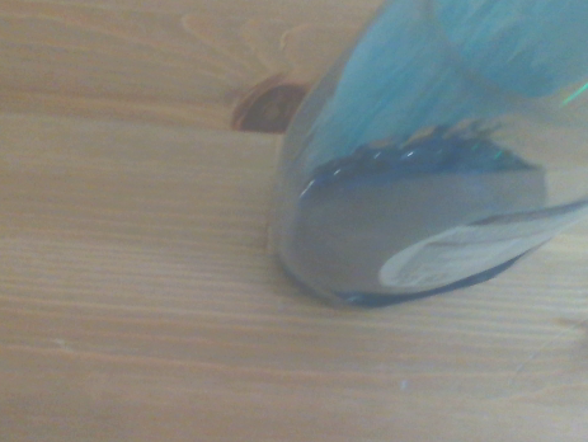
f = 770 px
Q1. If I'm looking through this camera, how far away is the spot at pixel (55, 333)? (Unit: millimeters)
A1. ~279 millimeters.

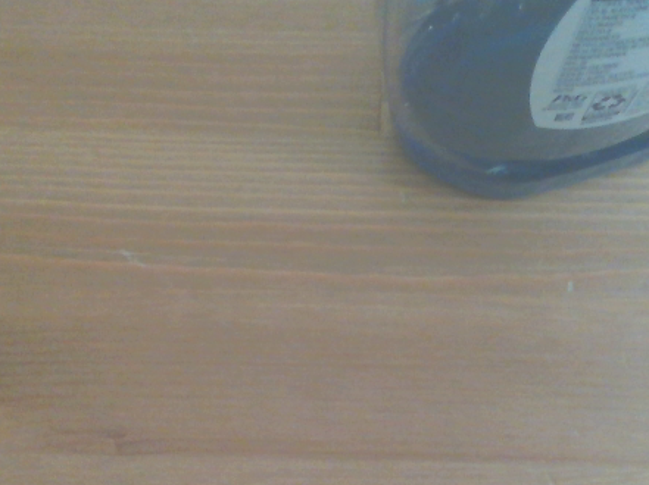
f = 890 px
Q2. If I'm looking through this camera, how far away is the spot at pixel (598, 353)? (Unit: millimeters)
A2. ~242 millimeters.

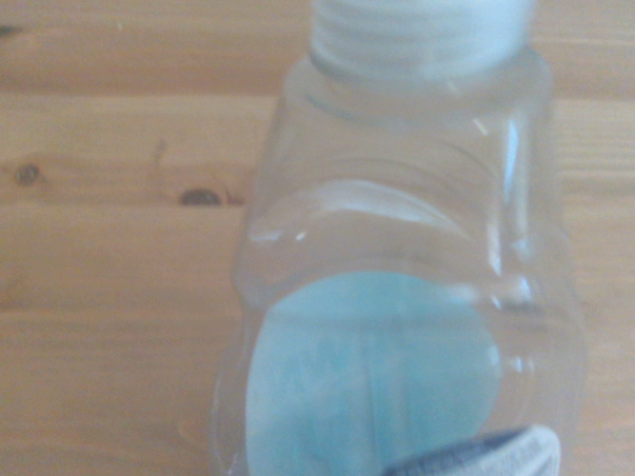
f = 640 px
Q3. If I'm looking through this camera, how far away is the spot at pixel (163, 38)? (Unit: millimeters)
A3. ~324 millimeters.

